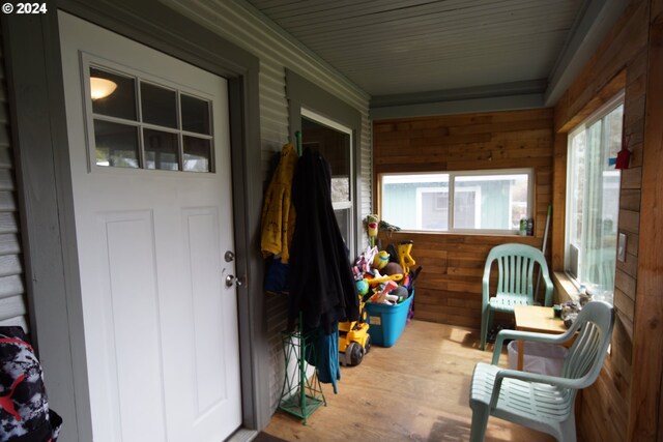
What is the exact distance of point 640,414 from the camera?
1.38 m

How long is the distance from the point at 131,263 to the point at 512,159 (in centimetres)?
338

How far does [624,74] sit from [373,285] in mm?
2317

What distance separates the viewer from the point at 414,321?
393 cm

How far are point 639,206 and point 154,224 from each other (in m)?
1.99

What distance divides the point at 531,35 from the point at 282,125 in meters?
1.74

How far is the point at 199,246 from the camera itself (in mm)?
1781

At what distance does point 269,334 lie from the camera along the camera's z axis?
220 cm

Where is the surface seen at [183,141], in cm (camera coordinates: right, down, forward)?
(-72, -39, 172)

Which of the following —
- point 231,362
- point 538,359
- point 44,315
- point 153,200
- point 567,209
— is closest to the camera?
point 44,315

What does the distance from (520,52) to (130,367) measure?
10.2ft

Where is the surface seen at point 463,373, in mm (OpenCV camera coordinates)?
(1040, 1199, 2783)

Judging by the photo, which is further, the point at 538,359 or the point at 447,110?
the point at 447,110

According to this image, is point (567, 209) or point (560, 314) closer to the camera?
point (560, 314)

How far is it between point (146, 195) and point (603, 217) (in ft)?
8.38

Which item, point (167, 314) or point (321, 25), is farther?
point (321, 25)

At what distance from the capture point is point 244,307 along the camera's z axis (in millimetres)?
2027

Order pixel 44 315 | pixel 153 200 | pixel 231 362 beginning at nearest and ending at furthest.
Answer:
pixel 44 315 → pixel 153 200 → pixel 231 362

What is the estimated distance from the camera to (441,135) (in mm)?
3729

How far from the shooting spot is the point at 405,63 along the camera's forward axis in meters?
2.82

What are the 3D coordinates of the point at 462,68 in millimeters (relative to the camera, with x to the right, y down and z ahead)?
(1091, -1268, 2943)

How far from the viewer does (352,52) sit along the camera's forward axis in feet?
8.52

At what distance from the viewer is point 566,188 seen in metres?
3.20
